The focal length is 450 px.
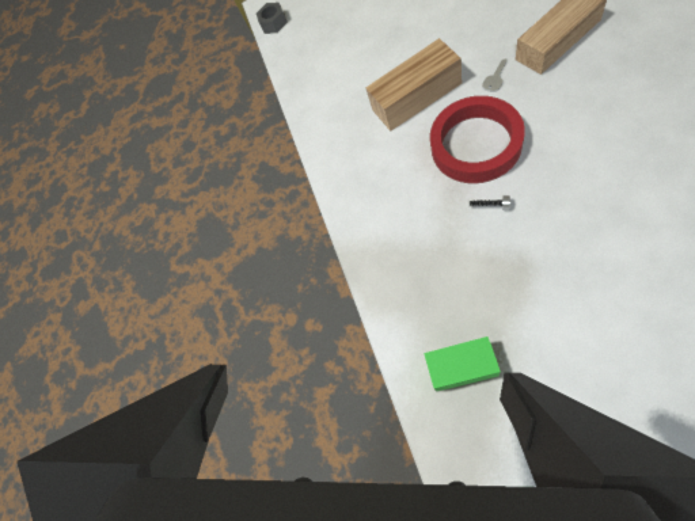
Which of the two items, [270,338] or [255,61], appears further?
[255,61]

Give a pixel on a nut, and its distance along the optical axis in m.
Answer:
(272,18), 0.652 m

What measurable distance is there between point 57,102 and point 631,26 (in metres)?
1.931

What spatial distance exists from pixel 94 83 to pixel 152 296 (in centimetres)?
98.5

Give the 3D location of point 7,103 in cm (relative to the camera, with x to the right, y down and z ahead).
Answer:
(-138.3, -63.8, 182.1)

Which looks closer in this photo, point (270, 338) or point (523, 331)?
point (523, 331)

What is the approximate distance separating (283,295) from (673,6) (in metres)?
0.950

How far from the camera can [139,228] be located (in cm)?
140.2

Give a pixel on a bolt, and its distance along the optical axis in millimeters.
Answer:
[494,202], 473 millimeters

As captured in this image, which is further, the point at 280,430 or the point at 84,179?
the point at 84,179

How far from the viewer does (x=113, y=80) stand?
170.1 centimetres

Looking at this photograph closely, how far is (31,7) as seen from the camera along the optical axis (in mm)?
2044

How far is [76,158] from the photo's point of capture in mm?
1595

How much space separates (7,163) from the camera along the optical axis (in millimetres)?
1683

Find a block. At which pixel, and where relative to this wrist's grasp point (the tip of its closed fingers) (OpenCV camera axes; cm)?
(462,364), offset (9.6, 4.8, 23.4)

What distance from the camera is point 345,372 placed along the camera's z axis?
3.520 feet

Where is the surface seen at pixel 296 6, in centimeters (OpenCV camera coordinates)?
(-7.7, -38.6, 67.9)

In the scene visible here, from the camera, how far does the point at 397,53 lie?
0.595 meters

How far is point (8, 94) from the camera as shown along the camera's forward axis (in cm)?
184.3

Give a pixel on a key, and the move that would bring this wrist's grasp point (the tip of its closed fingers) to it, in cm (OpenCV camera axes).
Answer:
(494, 79), offset (17.0, -26.3, 36.9)

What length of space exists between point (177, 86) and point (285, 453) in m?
1.294
